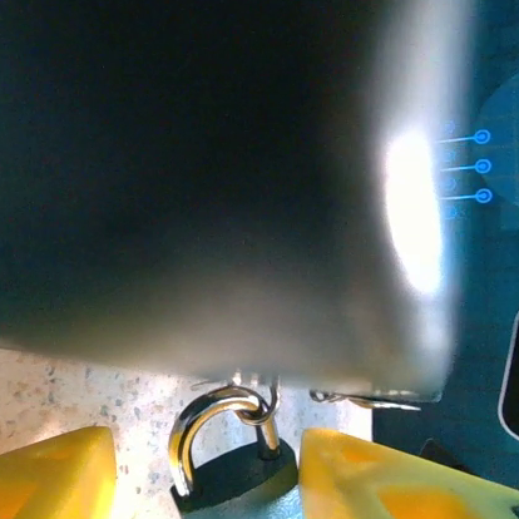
The gripper is lined up with the padlock once it moves 0.3 inches right and 0.3 inches down.
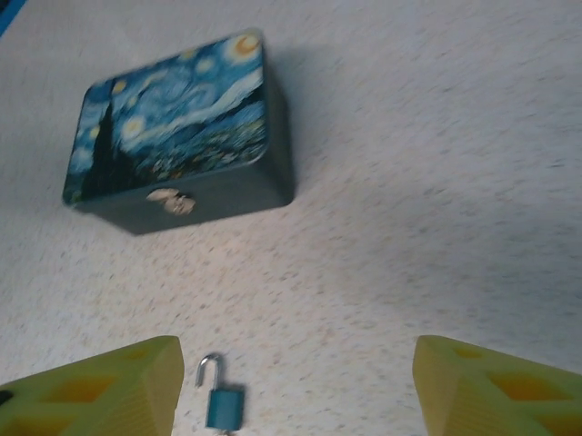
The gripper is lined up with the padlock once it moves 1.9 inches left and 5.8 inches down.
